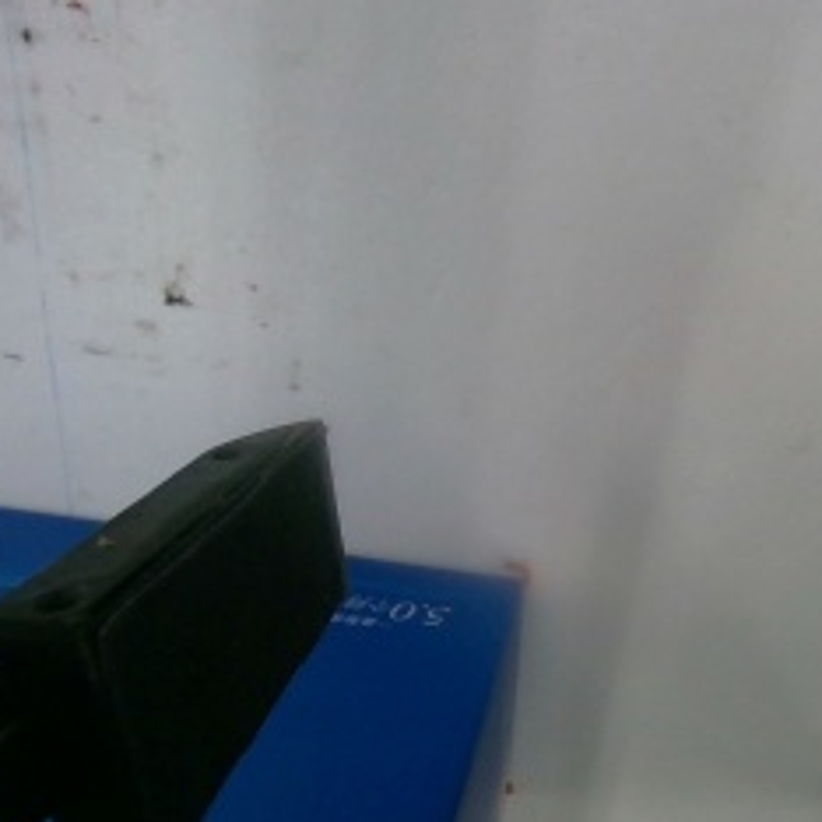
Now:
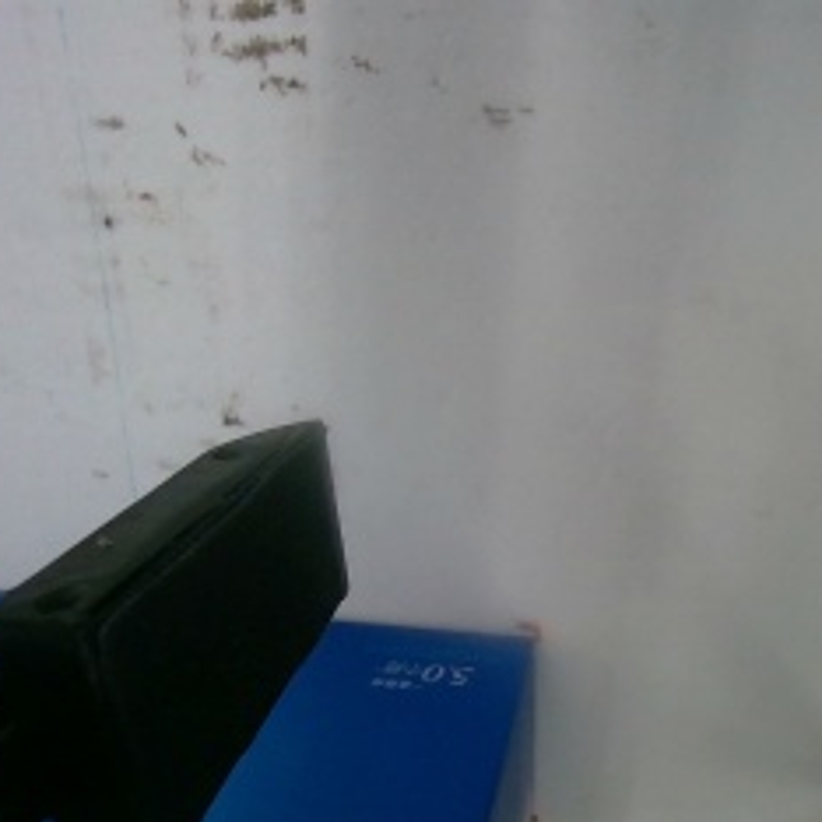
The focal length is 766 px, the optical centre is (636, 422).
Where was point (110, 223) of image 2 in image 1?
[29, 37]
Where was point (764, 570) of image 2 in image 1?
[793, 515]
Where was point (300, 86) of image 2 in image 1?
out of view
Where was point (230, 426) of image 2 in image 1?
[173, 306]
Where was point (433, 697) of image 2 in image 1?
[402, 639]
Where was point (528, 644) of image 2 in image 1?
[515, 586]
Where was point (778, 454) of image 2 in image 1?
[821, 379]
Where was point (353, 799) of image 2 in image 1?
[296, 752]
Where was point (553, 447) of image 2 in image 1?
[559, 355]
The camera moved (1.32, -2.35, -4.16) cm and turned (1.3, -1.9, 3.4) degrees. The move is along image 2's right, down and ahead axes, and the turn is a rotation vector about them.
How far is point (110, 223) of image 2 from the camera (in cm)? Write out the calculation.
In image 1: (29, 37)
Lens distortion: small
Without the rotation = (29, 37) rotated by (-1.3, 1.9, -3.4) degrees = (55, 102)
Disparity in y = 102 - 223 = -121 px
Pixels from centre = 102 - 422 = -320 px
Depth = (focal length * move down - pixels from centre * move ahead) / disparity = (766 * (-2.35) - (-320) * (-4.16)) / (-121) = (-1800.1 - 1331.2) / (-121) = -3131.3 / (-121) = 25.9 cm
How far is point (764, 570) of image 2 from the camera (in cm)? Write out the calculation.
In image 1: (793, 515)
Lens distortion: small
Without the rotation = (793, 515) rotated by (-1.3, 1.9, -3.4) degrees = (826, 523)
Disparity in x = 826 - 764 = 62 px
Pixels from centre = 826 - 636 = 190 px
Depth = (focal length * move right - pixels from centre * move ahead) / disparity = (766 * 1.32 - 190 * (-4.16)) / 62 = (1011.12 - (-790.4)) / 62 = 1801.52 / 62 = 29.1 cm
